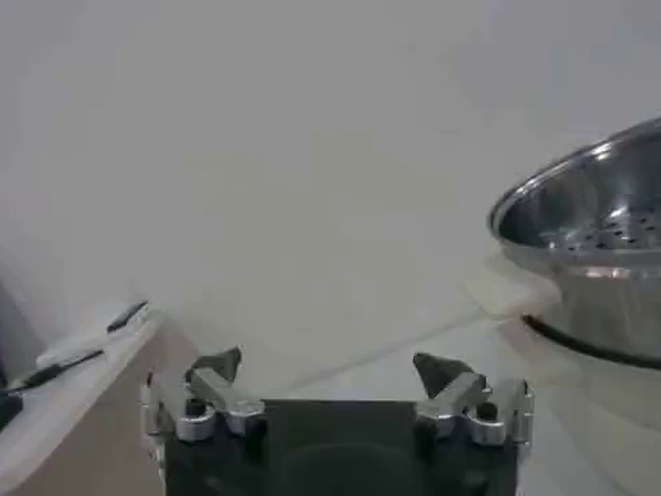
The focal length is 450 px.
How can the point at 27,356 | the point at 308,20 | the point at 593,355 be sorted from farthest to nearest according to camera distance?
the point at 27,356 → the point at 308,20 → the point at 593,355

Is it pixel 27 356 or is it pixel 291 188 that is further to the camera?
pixel 27 356

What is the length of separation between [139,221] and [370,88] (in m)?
0.405

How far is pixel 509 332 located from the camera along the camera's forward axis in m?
0.375

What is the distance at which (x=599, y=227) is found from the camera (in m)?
0.433

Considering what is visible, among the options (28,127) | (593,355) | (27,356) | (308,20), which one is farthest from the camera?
(27,356)

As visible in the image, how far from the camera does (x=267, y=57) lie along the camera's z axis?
2.036ft

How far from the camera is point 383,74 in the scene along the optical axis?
615 millimetres

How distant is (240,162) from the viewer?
2.148ft

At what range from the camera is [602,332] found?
0.913 feet

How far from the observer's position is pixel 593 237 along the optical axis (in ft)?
1.395

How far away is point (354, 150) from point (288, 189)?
0.365ft

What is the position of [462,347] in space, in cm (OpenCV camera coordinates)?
(18.2, 13.7, 62.1)

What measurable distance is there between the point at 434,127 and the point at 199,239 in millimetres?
384

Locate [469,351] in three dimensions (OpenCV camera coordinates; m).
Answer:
(0.187, 0.140, 0.608)

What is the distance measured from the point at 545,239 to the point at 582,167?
0.082 metres

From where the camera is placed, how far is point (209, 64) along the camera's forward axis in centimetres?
62.9

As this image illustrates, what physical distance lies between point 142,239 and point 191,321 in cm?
15.4

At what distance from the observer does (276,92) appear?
0.630 metres

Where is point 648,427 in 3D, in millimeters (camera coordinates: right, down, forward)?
(206, 117, 295)

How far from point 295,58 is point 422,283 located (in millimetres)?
369

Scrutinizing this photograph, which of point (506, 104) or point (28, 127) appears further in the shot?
point (28, 127)

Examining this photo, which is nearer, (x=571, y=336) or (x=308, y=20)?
(x=571, y=336)
